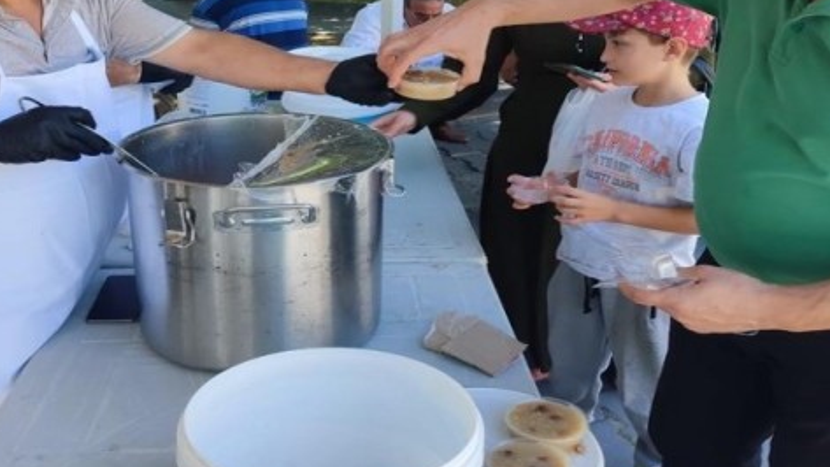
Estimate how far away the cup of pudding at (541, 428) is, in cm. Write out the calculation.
Edge pixels: (509, 410), (587, 433)
Physical size ≈ 12.6 cm
Apparent size = sqrt((587 - 509)^2 + (433 - 410)^2) = 81 px
Focal length ≈ 870 px
Depth = focal length * physical size / apparent size = 870 * 12.6 / 81 = 135.3 cm
